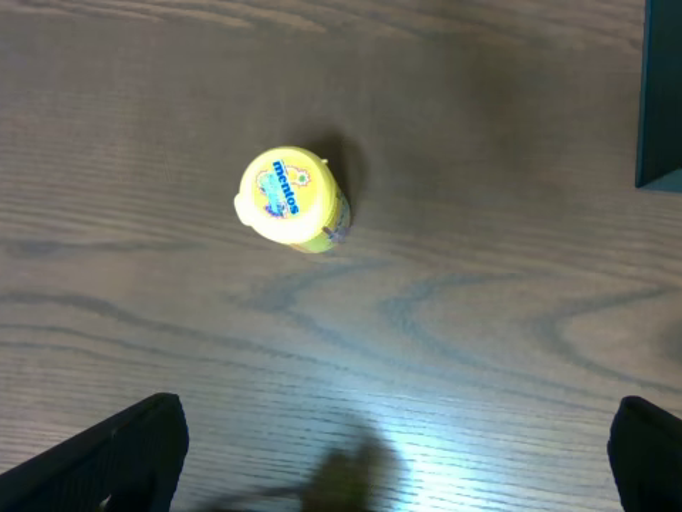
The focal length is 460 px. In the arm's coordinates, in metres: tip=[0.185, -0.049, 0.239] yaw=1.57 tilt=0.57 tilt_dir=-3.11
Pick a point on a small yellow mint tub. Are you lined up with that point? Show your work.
Small yellow mint tub: at (291, 204)
Spot straight below the gripper: (398, 339)
Offset right in the picture ≈ -0.061 m
Offset up in the picture ≈ 0.080 m
Picture right, in the arm's axes = (cos(yaw), sin(yaw)) = (cos(1.57), sin(1.57)) = (0.001, 1.000)
Picture up, in the arm's axes = (-sin(yaw), cos(yaw)) = (-1.000, 0.001)
Move = offset right · picture right + offset up · picture up = -0.061 · (0.001, 1.000) + 0.080 · (-1.000, 0.001) = (-0.080, -0.061) m
Goal = tip + move = (0.185, -0.049) + (-0.080, -0.061) = (0.105, -0.110) m
Length of the move = √((-0.080)² + (-0.061)²) = 0.101 m
Lined up (within 0.02 m)? 0.101 ≥ 0.02, so no
